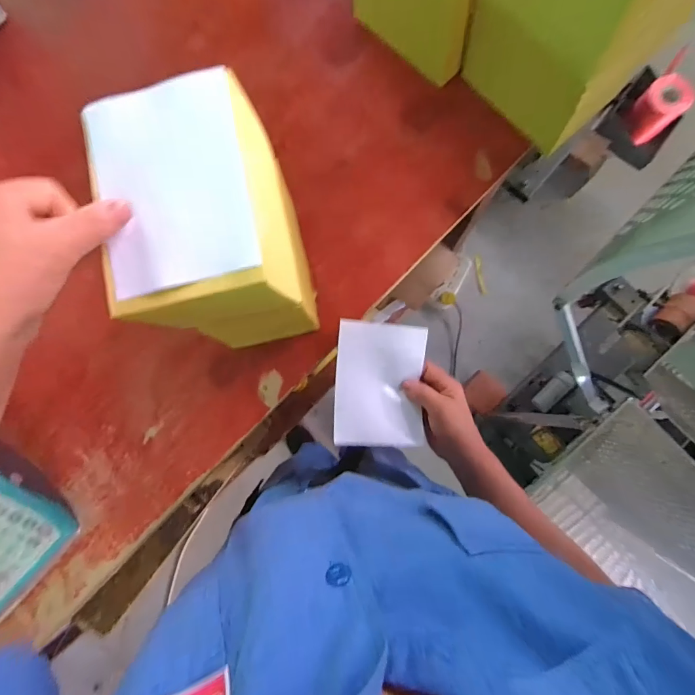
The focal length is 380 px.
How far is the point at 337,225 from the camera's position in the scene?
495mm

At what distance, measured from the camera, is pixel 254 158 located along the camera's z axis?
0.333 m

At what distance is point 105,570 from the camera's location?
480 millimetres

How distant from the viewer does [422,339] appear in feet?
1.557

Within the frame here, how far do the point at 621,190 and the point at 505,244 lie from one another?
380 mm

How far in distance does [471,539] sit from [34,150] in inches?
28.90

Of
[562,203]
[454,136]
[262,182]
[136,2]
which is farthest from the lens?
[562,203]

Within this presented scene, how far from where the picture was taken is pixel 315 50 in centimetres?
52.1

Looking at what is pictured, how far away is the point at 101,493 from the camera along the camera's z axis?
0.489 m

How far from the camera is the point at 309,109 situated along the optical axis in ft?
1.668

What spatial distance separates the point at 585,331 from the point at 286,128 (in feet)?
3.673

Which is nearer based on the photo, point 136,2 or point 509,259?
point 136,2

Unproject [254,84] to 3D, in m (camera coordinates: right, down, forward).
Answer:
(-0.126, -0.356, 0.518)

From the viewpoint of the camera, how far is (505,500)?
434 mm

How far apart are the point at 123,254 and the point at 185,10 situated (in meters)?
0.474

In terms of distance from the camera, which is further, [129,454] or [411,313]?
[411,313]

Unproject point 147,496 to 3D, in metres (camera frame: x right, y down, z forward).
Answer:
(-0.254, 0.189, 0.485)

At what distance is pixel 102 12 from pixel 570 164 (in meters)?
1.317

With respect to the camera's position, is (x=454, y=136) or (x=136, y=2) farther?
(x=136, y=2)

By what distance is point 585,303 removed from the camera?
1217 mm

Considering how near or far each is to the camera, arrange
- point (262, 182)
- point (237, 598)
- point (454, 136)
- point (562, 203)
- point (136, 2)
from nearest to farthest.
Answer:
1. point (237, 598)
2. point (262, 182)
3. point (454, 136)
4. point (136, 2)
5. point (562, 203)

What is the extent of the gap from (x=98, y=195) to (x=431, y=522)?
0.337 m

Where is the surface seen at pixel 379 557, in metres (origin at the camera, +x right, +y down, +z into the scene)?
(0.021, 0.139, 0.252)
